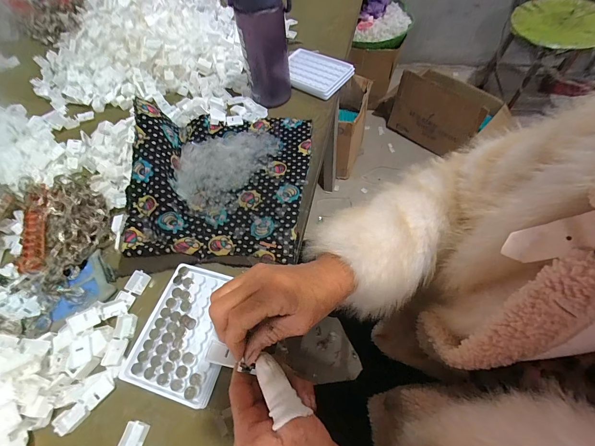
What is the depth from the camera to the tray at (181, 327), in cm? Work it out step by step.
Edges: (209, 270), (159, 395)
Real size parallel to the image plane ≈ 14.7 cm
Size in the image = √((209 − 159)² + (395 − 270)²) = 135 px
Focal length ≈ 290 px
Distance = focal length × real size ÷ size in the image = 290 × 14.7 ÷ 135 = 31.6 cm
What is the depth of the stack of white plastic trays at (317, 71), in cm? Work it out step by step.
Edges: (288, 56), (351, 77)
Real size parallel to the image plane ≈ 12.9 cm
Size in the image = √((351 − 288)² + (77 − 56)²) = 66 px
Distance = focal length × real size ÷ size in the image = 290 × 12.9 ÷ 66 = 56.7 cm
